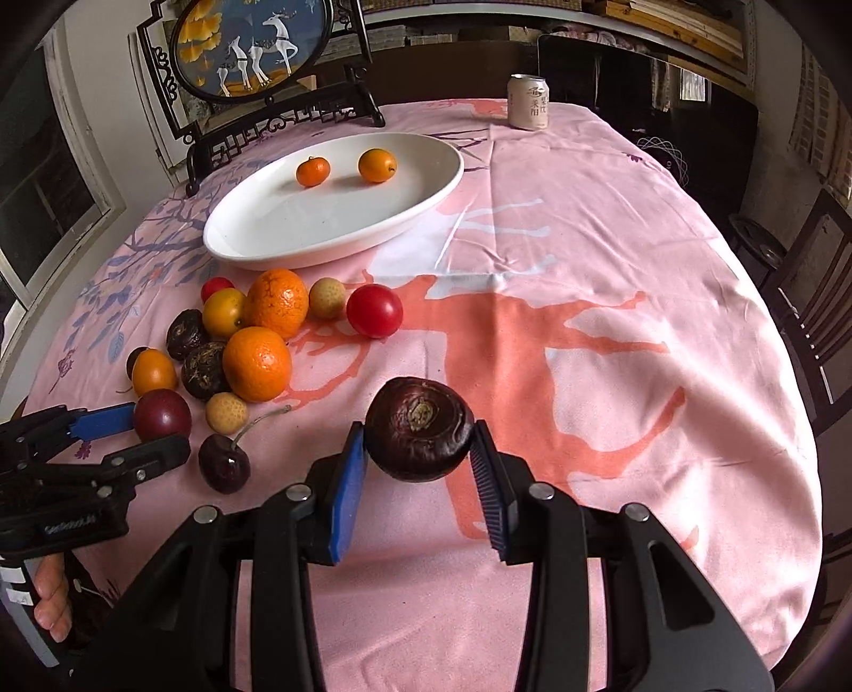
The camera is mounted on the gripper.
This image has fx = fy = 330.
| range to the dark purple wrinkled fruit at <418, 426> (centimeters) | 11 |
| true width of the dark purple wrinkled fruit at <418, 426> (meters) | 0.04 |
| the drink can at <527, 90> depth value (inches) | 14 |
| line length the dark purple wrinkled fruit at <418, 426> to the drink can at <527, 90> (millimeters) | 493 |
